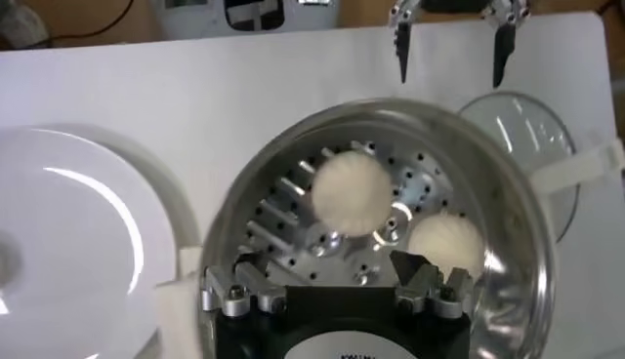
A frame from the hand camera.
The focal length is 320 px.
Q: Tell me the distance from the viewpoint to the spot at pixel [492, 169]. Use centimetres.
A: Its depth is about 28.6 centimetres.
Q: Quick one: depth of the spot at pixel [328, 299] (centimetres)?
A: Roughly 15.1 centimetres from the viewpoint.
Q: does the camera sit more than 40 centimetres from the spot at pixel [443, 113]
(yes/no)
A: No
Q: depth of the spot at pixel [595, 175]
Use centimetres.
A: Looks like 45.7 centimetres.
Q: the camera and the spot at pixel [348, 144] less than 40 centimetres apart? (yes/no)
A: Yes
